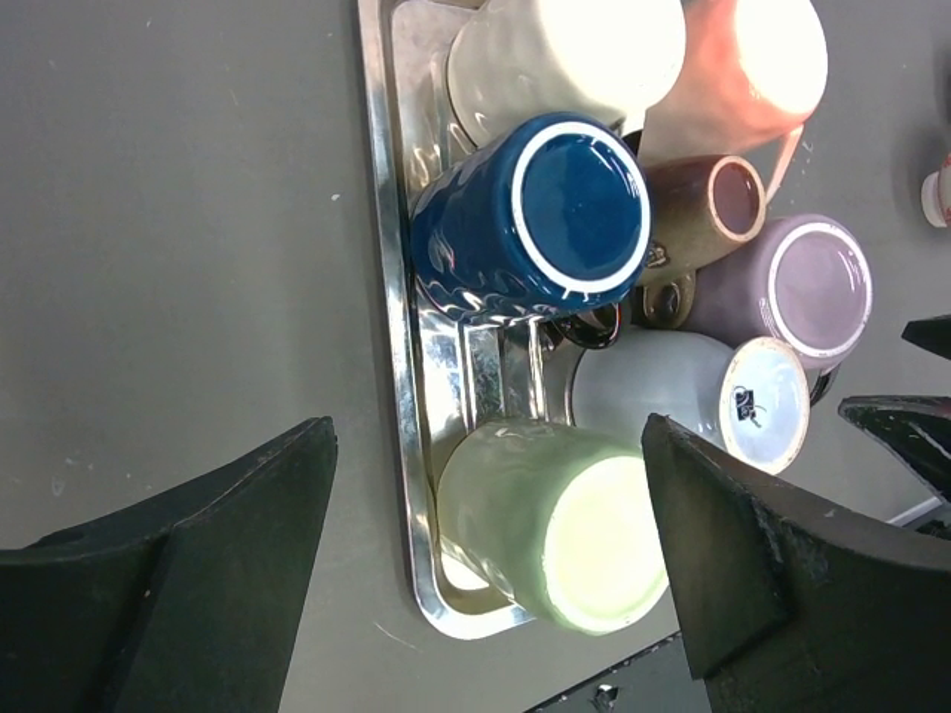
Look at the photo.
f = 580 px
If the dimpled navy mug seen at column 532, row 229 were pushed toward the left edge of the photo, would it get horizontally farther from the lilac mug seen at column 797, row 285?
Yes

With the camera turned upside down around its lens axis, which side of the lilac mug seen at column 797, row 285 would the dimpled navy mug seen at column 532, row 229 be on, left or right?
Right

